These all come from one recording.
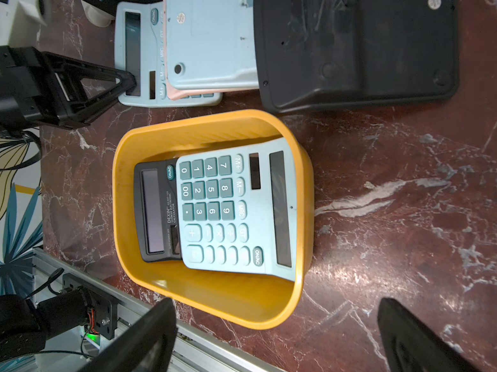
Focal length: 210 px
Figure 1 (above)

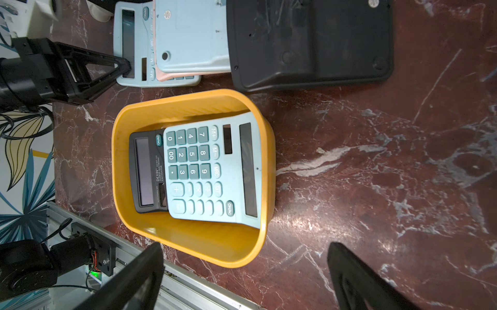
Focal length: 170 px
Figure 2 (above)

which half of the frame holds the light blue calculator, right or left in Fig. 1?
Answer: left
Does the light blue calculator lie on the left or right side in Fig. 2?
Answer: left
